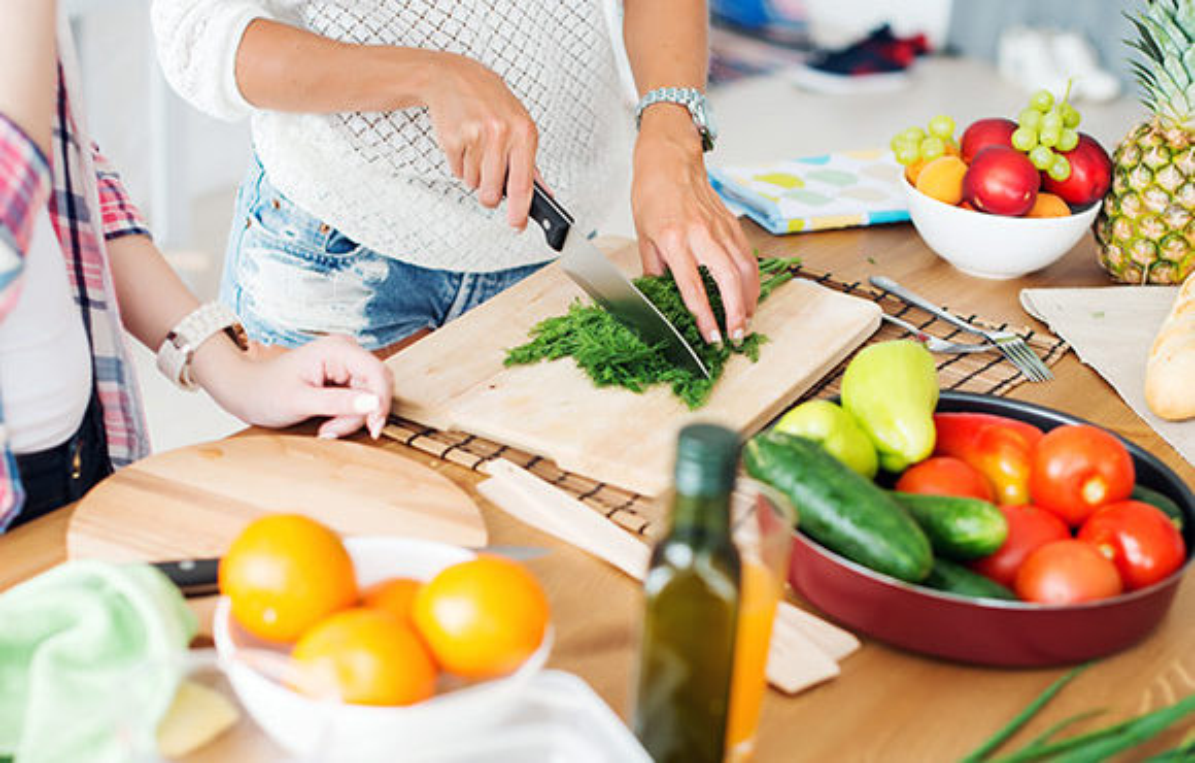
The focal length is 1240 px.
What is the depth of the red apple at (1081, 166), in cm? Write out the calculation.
Opposite edges: (1093, 137), (1043, 190)
Physical size ≈ 9.7 cm
Size in pixels = sqrt((1093 - 1043)^2 + (190 - 137)^2) = 73 px
Depth = focal length * physical size / size in pixels = 1240 * 9.7 / 73 = 164.8 cm
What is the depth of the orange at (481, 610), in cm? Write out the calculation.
Opposite edges: (412, 616), (550, 616)
Physical size ≈ 8.1 cm
Size in pixels = 550 - 412 = 138 px
Depth = focal length * physical size / size in pixels = 1240 * 8.1 / 138 = 72.8 cm
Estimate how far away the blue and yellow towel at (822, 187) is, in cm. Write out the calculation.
Opposite edges: (722, 196), (900, 177)
Physical size ≈ 27.3 cm
Size in pixels = sqrt((900 - 722)^2 + (196 - 177)^2) = 179 px
Depth = focal length * physical size / size in pixels = 1240 * 27.3 / 179 = 189.1 cm
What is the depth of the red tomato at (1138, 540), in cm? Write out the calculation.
Opposite edges: (1106, 505), (1165, 579)
Physical size ≈ 7.4 cm
Size in pixels = sqrt((1165 - 1106)^2 + (579 - 505)^2) = 95 px
Depth = focal length * physical size / size in pixels = 1240 * 7.4 / 95 = 96.6 cm
